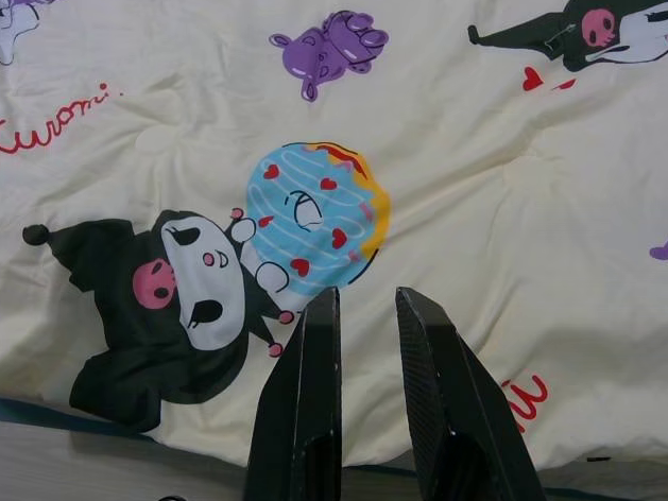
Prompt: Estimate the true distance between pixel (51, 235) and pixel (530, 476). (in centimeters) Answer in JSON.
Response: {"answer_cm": 39.2}

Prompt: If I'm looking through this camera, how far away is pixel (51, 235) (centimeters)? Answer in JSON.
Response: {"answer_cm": 35.5}

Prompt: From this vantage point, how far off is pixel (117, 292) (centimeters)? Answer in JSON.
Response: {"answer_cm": 33.8}

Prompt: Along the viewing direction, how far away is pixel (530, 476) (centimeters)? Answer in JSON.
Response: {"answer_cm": 6.3}

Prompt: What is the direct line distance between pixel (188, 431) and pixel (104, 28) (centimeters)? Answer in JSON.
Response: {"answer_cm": 41.3}

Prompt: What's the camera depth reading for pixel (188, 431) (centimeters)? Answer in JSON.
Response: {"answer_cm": 31.9}

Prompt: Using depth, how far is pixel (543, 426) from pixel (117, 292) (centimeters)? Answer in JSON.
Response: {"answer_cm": 32.1}

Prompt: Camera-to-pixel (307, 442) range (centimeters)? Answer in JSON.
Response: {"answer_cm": 6.5}

